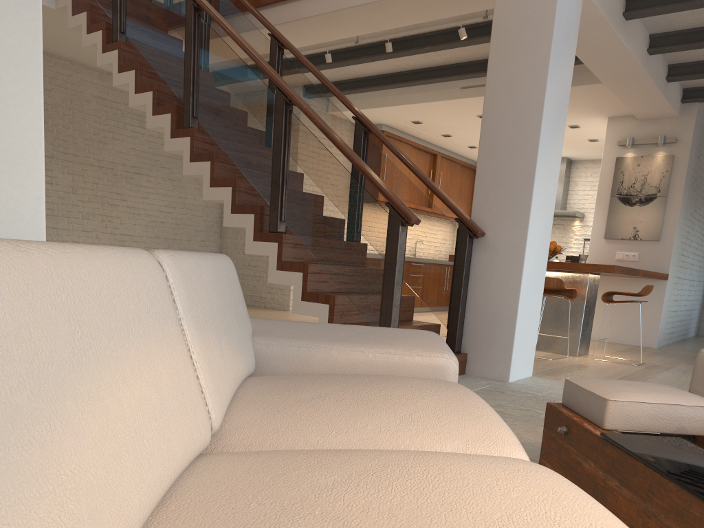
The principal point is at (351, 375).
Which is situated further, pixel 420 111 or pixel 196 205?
pixel 196 205

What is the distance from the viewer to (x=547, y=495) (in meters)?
0.90

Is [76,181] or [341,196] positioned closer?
[341,196]

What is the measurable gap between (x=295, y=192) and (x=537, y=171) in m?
1.65

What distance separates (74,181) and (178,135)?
343 centimetres

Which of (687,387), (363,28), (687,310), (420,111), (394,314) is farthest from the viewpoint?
(687,310)

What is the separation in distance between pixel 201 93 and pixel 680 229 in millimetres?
5986

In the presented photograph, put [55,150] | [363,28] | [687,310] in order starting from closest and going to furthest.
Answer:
[363,28] < [55,150] < [687,310]

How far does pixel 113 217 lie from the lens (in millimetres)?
7887

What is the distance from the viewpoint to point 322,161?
12.9ft

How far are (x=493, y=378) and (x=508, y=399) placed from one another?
2.17ft

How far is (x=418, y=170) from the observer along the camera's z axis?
4.50m

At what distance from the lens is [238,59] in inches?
169

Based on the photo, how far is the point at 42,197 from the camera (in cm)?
155

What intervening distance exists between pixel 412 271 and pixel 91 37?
3.58 m

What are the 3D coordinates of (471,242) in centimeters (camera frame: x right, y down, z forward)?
(86, -96, 433)

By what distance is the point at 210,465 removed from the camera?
1.03 metres

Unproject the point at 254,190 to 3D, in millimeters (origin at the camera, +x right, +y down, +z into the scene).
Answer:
(-738, -1399, 4516)

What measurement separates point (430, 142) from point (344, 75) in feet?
9.26

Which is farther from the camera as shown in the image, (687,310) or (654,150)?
(687,310)

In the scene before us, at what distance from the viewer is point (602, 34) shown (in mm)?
4883

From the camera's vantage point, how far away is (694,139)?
715cm

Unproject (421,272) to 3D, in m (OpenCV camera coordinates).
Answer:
(0.53, -0.79, 4.59)
